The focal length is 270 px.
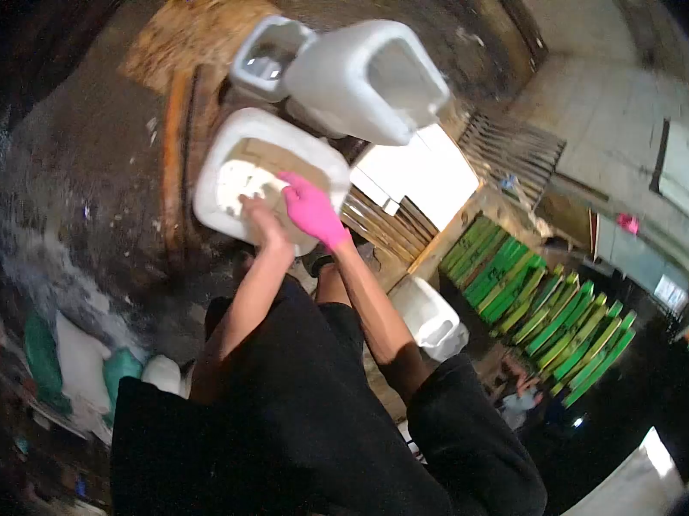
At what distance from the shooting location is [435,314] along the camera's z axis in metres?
1.370

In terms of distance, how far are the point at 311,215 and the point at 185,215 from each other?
0.404 metres

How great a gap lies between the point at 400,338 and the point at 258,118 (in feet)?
1.305

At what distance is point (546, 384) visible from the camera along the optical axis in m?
2.246

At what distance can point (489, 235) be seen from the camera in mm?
1439

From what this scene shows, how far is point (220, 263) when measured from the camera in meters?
1.231

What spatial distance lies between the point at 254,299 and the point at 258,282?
0.084ft

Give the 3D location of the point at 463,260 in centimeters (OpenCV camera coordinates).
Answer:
(75.3, 1.3, 155.7)

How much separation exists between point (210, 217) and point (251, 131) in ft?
0.510

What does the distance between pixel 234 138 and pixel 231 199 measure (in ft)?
0.642

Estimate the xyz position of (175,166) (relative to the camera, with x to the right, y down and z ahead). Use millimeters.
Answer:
(-408, -221, 515)

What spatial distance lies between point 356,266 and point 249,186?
328 millimetres

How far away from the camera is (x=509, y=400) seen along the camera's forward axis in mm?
3076

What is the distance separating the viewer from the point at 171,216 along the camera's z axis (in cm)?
56.7

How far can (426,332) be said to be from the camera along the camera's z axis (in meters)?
1.370

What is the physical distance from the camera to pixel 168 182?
529 mm

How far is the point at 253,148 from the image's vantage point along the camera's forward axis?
51.0 cm

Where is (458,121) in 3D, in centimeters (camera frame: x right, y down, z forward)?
(66.7, -80.3, 130.2)
